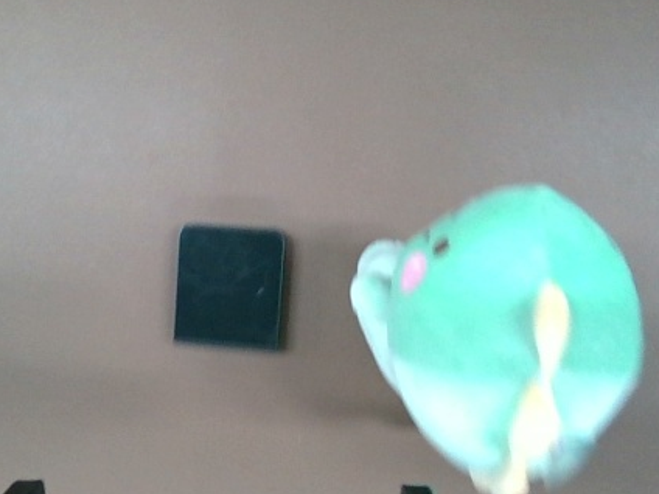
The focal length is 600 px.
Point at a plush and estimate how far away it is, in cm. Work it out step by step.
Location: (501, 317)
Edge pixels: (446, 215), (585, 460)
Size in pixels = sqrt((585 - 446)^2 + (460 - 215)^2) = 282 px
True size ≈ 11.3 cm
Depth = focal length * true size / size in pixels = 600 * 11.3 / 282 = 24.0 cm
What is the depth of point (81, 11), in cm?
40.2
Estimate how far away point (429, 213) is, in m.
0.39
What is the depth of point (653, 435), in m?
0.40
